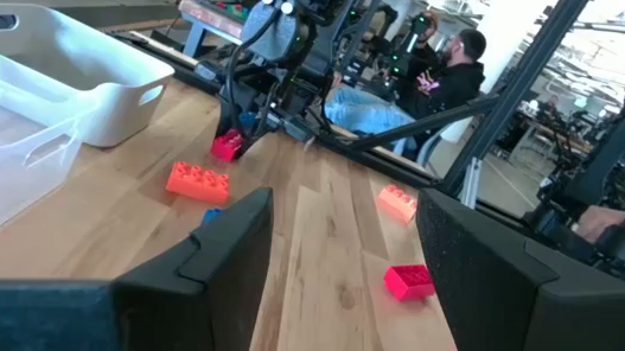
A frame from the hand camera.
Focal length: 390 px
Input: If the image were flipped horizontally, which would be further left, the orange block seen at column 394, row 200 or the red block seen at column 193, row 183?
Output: the orange block
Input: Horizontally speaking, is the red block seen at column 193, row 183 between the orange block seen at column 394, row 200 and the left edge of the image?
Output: yes
